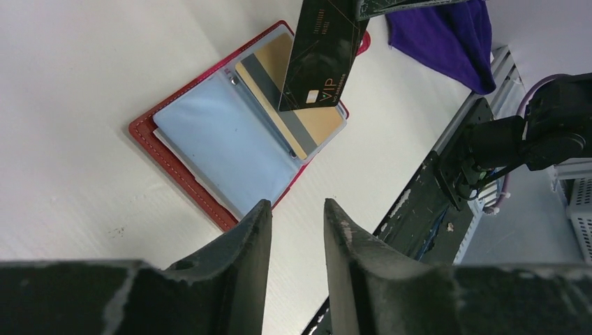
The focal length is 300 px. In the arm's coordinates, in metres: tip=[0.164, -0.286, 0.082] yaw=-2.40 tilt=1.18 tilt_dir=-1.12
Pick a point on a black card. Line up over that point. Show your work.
Black card: pixel (329, 31)
Going straight down, the gripper lands at: (235, 214)
Gap right in the picture ≈ 0.031 m
Gap up in the picture ≈ 0.114 m
Picture right, in the arm's axes = (cos(yaw), sin(yaw)) = (cos(-2.40), sin(-2.40)) = (-0.737, -0.675)
Picture up, in the arm's axes = (-sin(yaw), cos(yaw)) = (0.675, -0.737)
Move = gap right × picture right + gap up × picture up = 0.031 × (-0.737, -0.675) + 0.114 × (0.675, -0.737) = (0.054, -0.105) m
New position = tip + move = (0.164, -0.286) + (0.054, -0.105) = (0.218, -0.391) m
Distance to move = √(0.054² + (-0.105)²) = 0.118 m
Lined up to begin with (within 0.02 m)? 0.118 ≥ 0.02, so no
